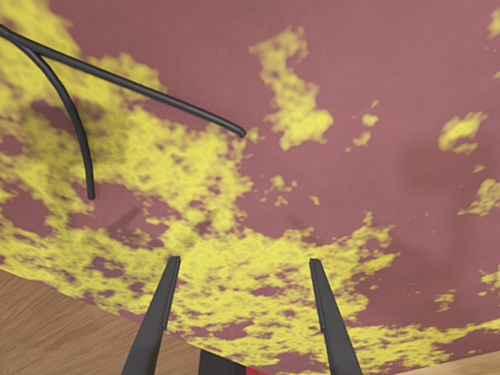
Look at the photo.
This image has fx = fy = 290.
[request] What's the depth to the point at x=275, y=341? Reply in plain English.
[reply] I'd estimate 18.4 in.
[request] can u tell if the point at x=275, y=341 is left or right of gripper
Reply in plain English.
[reply] It's right for the point at x=275, y=341.
[request] Tell me the gap between the fingertips and the point at x=365, y=103. Reply in plain English.
[reply] Estimated at 5.4 in.
